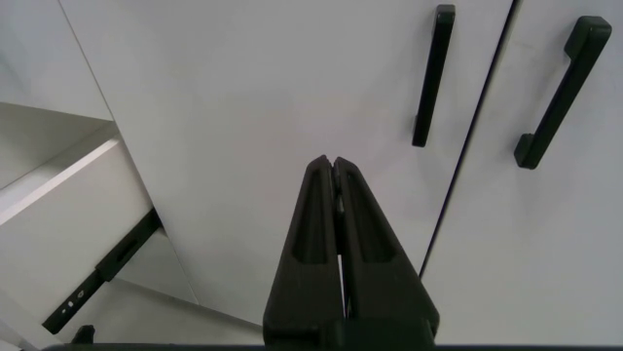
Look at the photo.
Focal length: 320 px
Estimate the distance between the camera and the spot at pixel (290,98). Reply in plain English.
10.3 in or so.
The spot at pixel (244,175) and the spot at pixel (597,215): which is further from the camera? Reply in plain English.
The spot at pixel (244,175), I'd say.
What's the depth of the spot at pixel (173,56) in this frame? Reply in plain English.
I'd say 10.8 in.
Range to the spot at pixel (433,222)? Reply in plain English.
Its depth is about 11.5 in.
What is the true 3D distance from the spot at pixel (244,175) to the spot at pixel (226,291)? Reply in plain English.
Around 11.2 in, point to point.
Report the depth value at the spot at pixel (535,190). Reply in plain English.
9.4 in.
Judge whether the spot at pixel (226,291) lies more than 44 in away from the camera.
No.
